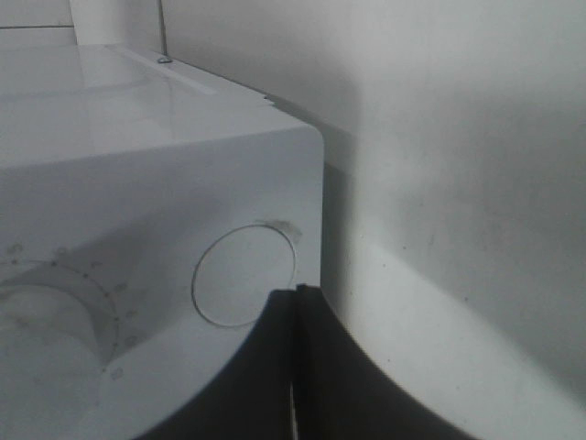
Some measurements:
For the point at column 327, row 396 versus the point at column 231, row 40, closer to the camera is the point at column 327, row 396.
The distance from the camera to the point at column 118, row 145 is 5 inches.
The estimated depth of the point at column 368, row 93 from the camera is 6 inches.
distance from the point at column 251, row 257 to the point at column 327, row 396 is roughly 3 inches
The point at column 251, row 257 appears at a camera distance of 6 inches.
